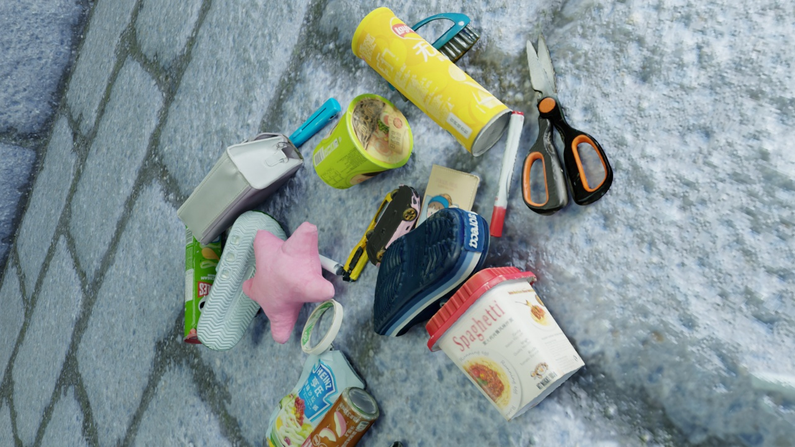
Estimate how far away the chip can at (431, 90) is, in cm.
69.5
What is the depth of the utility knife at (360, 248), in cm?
82.4
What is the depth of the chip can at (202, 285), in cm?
109.7
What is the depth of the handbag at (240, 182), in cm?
98.8
